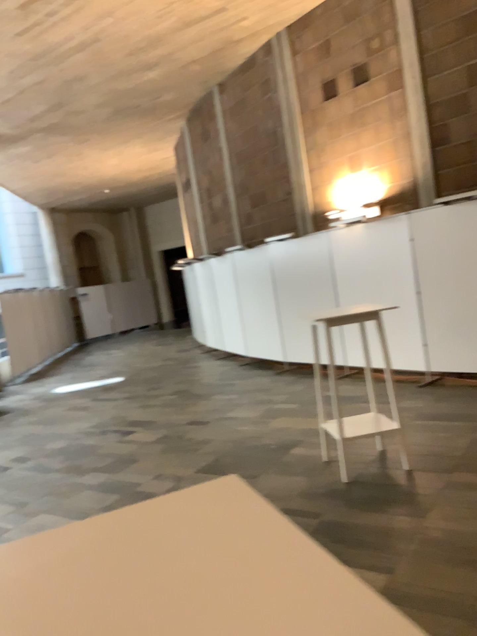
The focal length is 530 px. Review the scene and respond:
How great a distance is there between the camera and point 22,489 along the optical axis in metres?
4.57

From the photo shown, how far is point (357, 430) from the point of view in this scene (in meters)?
4.41

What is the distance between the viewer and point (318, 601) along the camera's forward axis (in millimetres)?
631

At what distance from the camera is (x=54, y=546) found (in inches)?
34.4

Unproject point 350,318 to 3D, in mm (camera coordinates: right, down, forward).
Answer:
(814, 50, 3850)

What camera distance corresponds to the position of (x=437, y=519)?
3.06 metres

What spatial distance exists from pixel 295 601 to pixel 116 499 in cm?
374

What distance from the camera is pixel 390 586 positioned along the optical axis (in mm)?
2498

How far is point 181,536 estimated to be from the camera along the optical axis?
0.84 metres

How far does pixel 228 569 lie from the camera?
28.7 inches

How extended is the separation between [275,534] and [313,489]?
10.0 ft

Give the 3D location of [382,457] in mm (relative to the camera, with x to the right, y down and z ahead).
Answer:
(1105, 1111, 4062)

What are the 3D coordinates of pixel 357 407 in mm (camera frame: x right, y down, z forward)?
(1106, 886, 4906)

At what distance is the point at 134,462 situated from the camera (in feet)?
15.7
